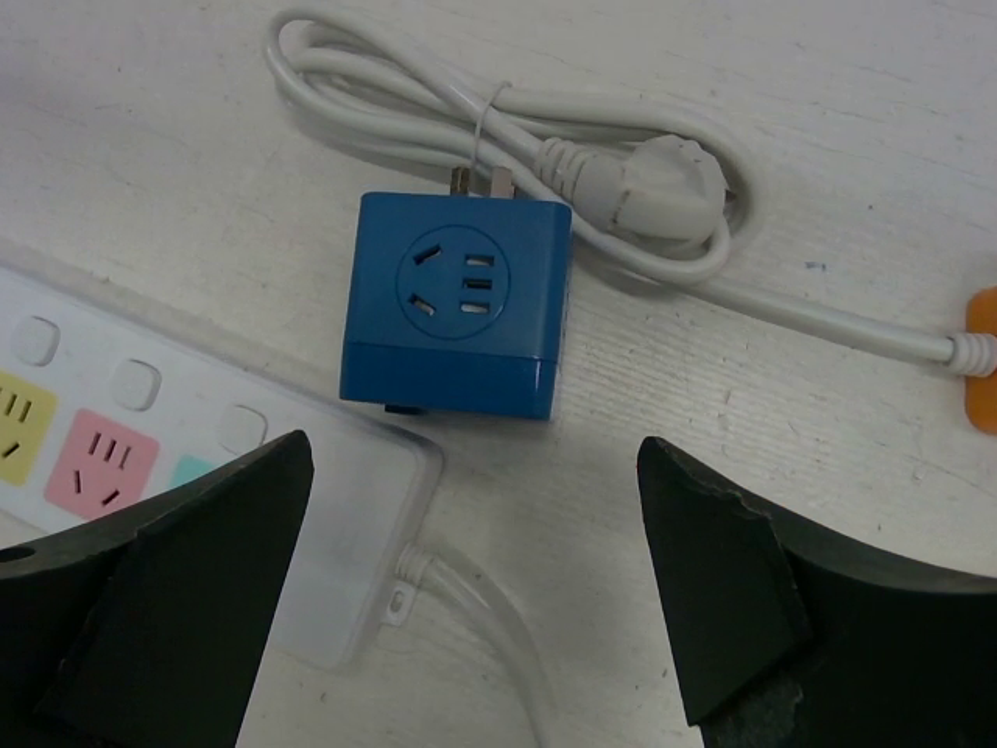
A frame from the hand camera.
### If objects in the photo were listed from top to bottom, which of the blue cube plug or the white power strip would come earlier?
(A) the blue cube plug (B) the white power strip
A

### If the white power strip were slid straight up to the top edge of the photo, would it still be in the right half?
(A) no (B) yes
A

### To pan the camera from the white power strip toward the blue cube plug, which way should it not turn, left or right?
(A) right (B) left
B

